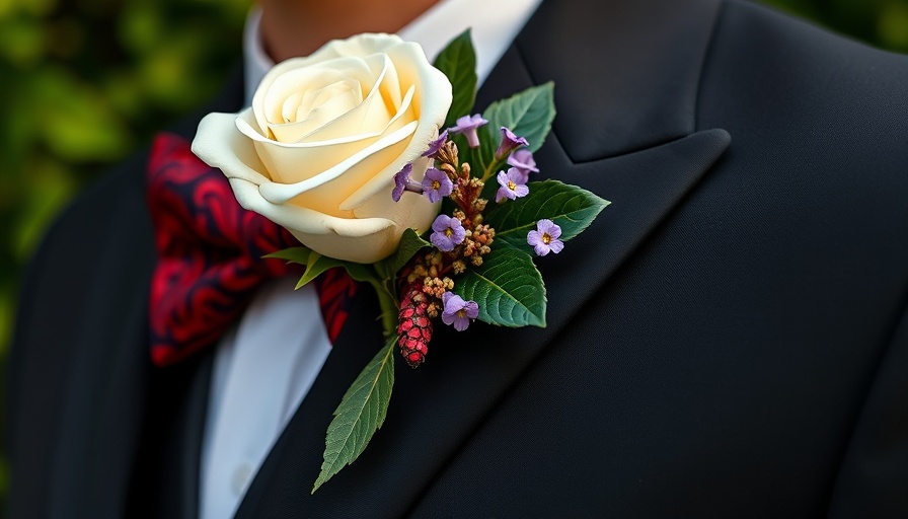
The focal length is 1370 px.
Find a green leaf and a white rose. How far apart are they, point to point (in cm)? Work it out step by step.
Green leaf: at (359, 414), depth: about 33.4 cm
White rose: at (334, 144), depth: about 31.6 cm
Offset across the image: about 6.4 cm
Depth offset = 33.4 - 31.6 = 1.8 cm
Total distance = sqrt(offset across the image^2 + depth offset^2) = sqrt(6.4^2 + 1.8^2) = 6.6 cm
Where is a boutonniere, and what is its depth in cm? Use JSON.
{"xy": [403, 198], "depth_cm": 32.9}
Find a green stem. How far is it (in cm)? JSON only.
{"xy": [386, 307], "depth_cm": 35.5}
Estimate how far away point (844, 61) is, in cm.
37.2
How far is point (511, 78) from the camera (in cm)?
38.2
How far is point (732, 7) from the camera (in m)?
0.399
